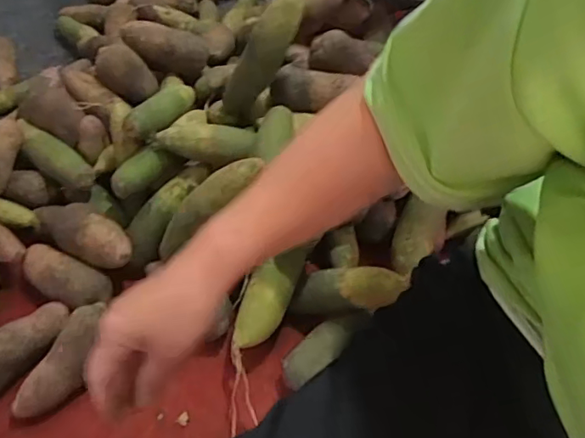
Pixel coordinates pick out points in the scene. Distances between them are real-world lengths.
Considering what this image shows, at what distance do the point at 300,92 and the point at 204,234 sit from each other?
1.465 feet

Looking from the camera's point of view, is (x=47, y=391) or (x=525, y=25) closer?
(x=525, y=25)

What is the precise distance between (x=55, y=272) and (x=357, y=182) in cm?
52.1

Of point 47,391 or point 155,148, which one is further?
point 155,148

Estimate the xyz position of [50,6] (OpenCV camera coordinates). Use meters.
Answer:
(-0.756, -0.665, 1.545)

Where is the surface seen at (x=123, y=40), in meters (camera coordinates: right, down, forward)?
(-0.305, -0.323, 0.909)

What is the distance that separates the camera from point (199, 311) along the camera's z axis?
0.353m

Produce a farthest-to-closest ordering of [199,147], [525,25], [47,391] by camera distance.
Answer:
[199,147]
[47,391]
[525,25]

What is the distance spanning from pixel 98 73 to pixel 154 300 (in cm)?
66.1

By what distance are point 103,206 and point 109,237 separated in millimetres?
125

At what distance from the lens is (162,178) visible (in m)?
0.786

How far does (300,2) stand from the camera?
696 mm

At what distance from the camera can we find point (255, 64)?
0.764m

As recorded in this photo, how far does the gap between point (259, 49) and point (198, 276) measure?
481 millimetres

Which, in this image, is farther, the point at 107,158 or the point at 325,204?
the point at 107,158

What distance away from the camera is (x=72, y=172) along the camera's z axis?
781mm

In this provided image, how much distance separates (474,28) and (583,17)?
0.075 m

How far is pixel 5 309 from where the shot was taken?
29.13 inches

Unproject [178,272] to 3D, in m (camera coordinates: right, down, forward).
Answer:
(-0.078, 0.036, 0.355)

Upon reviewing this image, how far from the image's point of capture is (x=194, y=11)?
133.0cm

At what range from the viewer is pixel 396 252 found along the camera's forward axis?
32.51 inches

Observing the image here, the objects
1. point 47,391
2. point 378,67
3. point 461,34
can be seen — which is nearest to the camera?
point 461,34

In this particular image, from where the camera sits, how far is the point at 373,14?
1231mm
